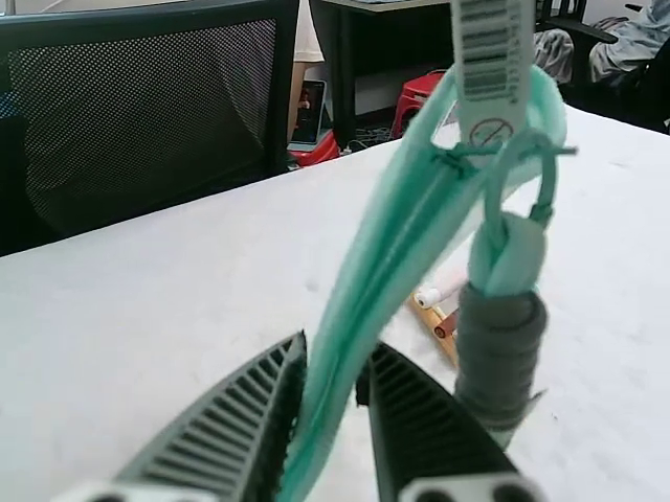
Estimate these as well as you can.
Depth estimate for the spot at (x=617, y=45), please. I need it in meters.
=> Approx. 1.498 m.
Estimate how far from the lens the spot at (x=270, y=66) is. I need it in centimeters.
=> Approx. 63.8 cm.
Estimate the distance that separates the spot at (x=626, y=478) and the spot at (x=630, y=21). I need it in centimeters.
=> Approx. 177.2 cm.
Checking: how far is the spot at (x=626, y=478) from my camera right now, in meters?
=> Approx. 0.240 m.
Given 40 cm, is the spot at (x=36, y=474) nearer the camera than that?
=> Yes.
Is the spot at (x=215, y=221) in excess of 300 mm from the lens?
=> Yes.
